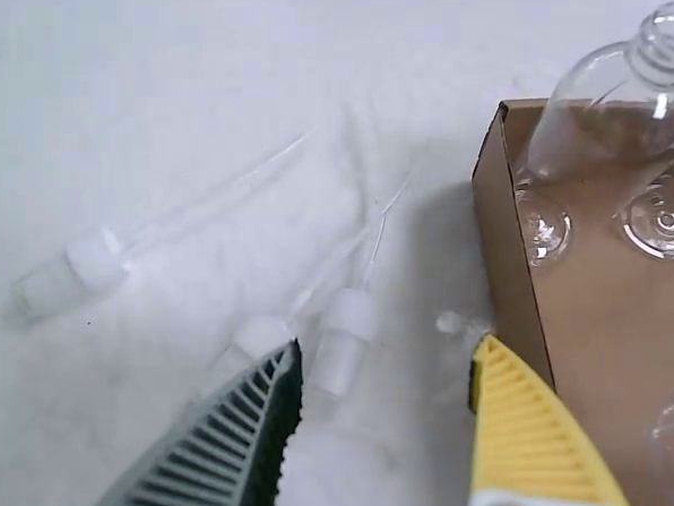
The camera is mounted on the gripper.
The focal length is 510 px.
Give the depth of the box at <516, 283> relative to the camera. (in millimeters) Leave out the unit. 184
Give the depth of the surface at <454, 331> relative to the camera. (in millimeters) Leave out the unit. 206
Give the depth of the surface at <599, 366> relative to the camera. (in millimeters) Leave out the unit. 199
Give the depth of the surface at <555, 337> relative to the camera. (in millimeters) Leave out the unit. 204
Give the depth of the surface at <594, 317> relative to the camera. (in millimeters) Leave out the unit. 208
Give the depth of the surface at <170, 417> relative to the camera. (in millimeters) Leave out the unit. 191
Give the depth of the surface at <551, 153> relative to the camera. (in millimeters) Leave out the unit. 178
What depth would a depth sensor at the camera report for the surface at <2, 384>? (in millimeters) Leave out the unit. 195
